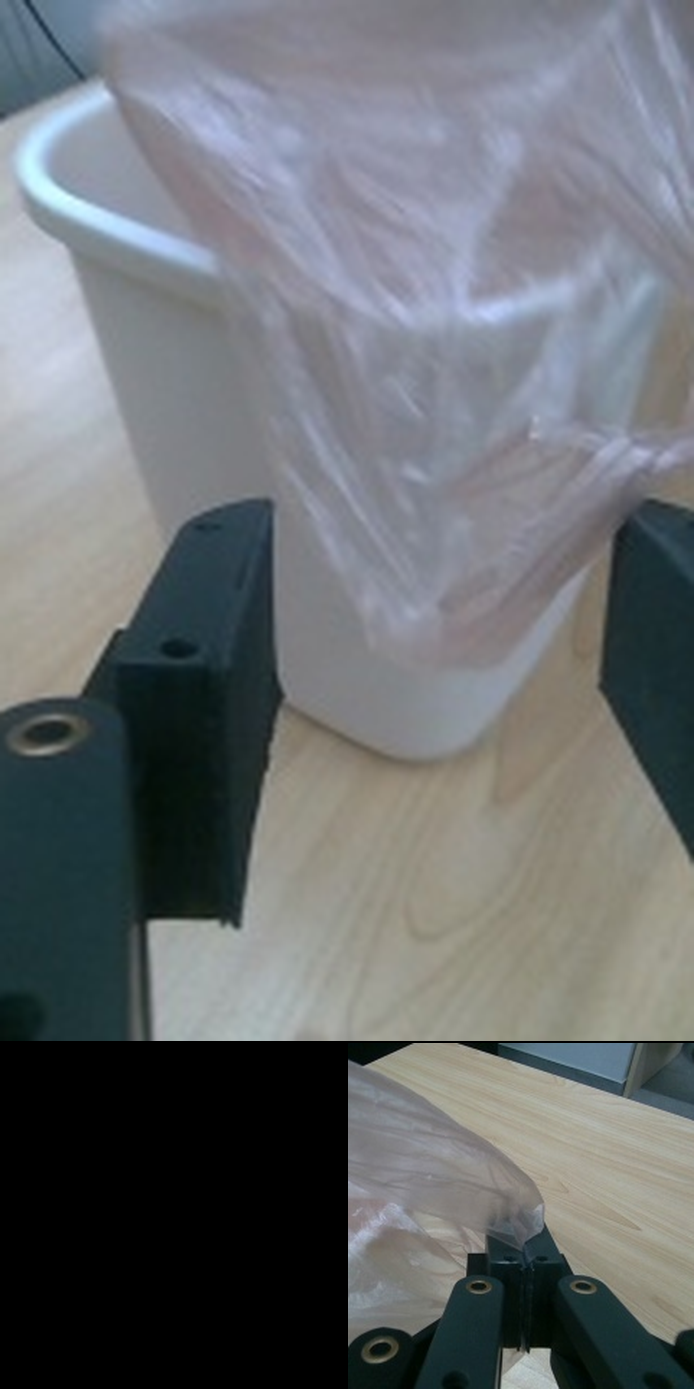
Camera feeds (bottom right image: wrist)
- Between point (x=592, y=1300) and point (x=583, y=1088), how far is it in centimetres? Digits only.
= 41.8
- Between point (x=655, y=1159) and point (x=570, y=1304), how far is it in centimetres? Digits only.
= 31.2
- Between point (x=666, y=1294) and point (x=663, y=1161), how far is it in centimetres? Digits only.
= 15.3
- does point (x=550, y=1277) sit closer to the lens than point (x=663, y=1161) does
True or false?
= True
